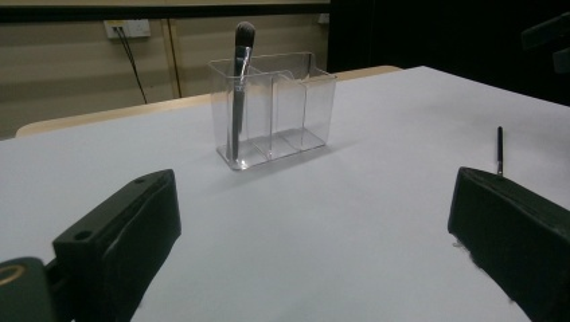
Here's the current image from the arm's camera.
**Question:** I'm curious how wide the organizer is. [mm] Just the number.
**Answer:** 132

